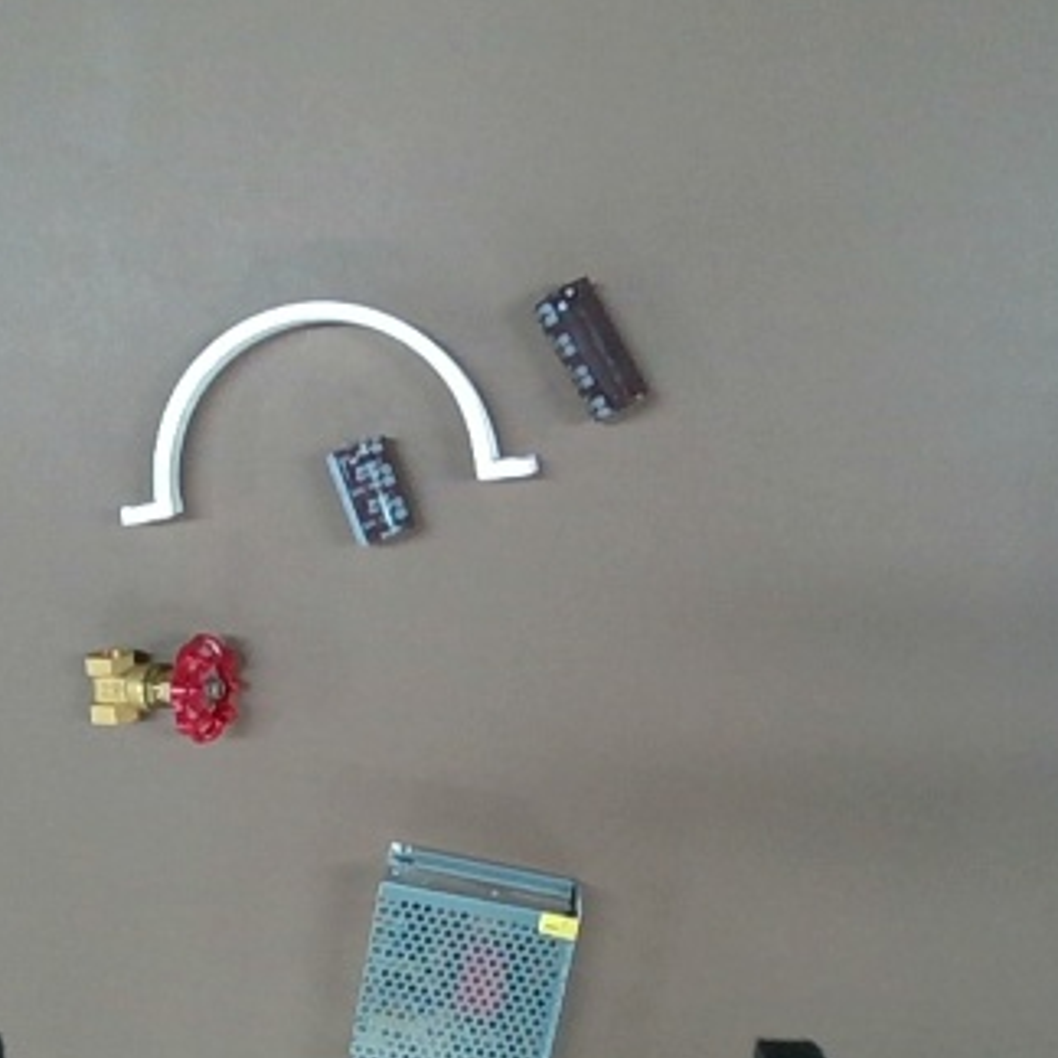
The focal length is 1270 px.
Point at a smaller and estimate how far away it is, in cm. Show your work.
Pixel: (364, 468)
Edge pixels: (357, 443), (389, 539)
Size in the image = sqrt((389 - 357)^2 + (539 - 443)^2) = 101 px
Actual size ≈ 4.7 cm
Depth = focal length * actual size / size in the image = 1270 * 4.7 / 101 = 59.1 cm
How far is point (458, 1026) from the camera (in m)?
0.628
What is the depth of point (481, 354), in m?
0.606
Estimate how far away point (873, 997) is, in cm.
64.9
